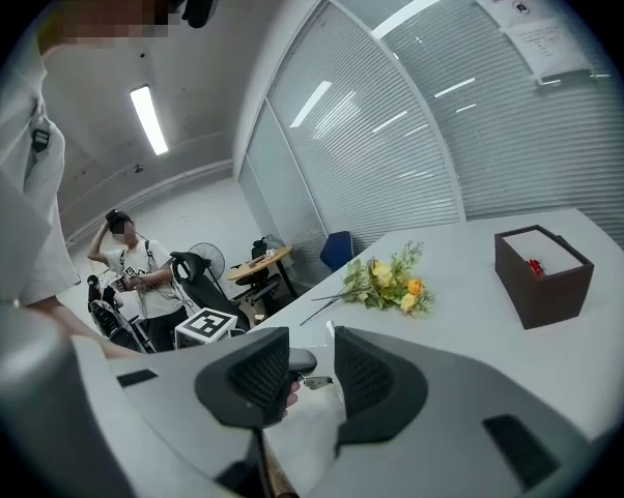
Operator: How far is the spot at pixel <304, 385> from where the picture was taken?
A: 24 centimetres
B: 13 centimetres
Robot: A
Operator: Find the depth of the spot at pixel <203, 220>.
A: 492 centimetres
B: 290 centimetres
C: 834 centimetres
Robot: B
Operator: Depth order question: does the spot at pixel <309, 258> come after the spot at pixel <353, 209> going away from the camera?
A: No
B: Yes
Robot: B
